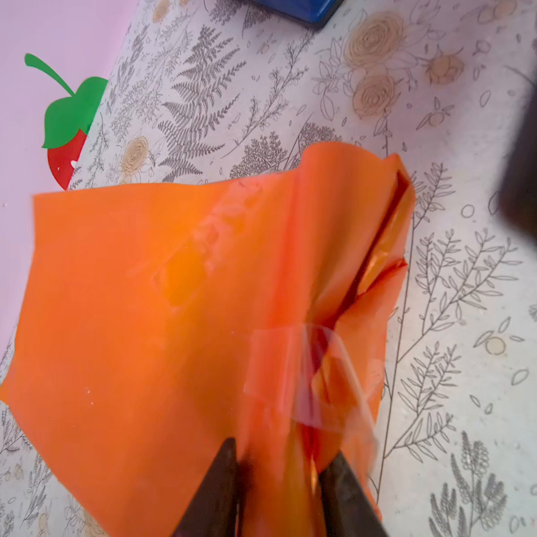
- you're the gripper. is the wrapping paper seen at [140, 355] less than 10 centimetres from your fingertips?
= Yes.
